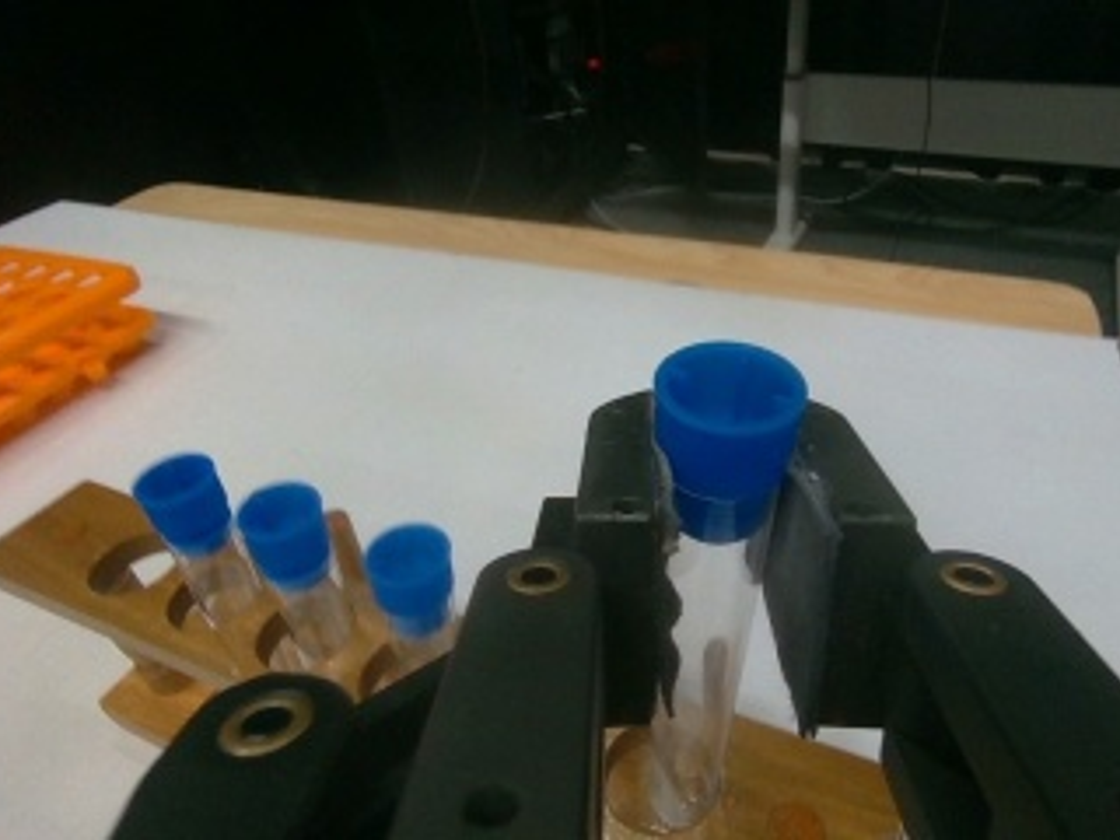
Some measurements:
**How wide is the end blue-capped tube near (407, 558), so I know how far to open the claw? [inches] Number only.**
0.6

**Tell me: the orange rack near (15, 323) or the blue-capped test tube near (180, 498), which is nearer the camera?**
blue-capped test tube

